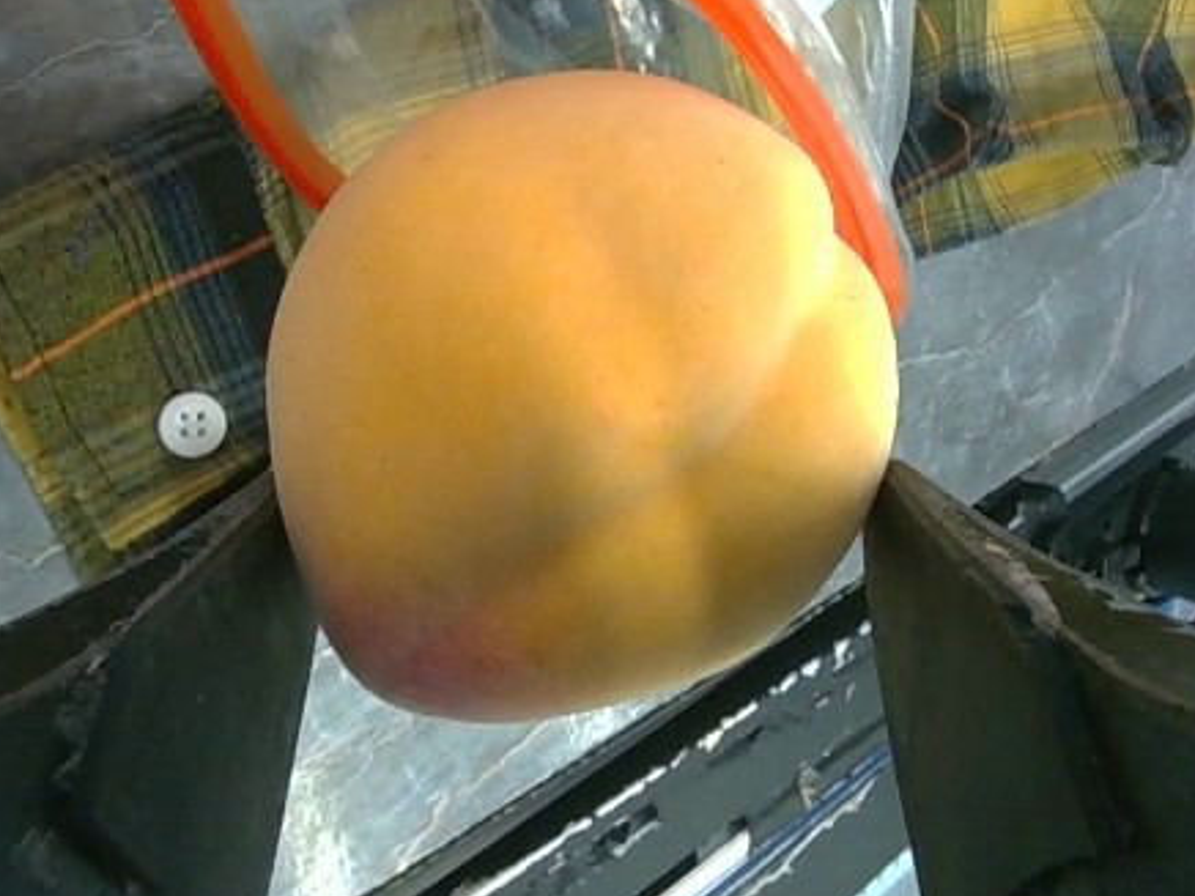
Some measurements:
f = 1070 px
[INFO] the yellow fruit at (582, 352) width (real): 2.9 inches.
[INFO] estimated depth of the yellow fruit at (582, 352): 4.3 inches.
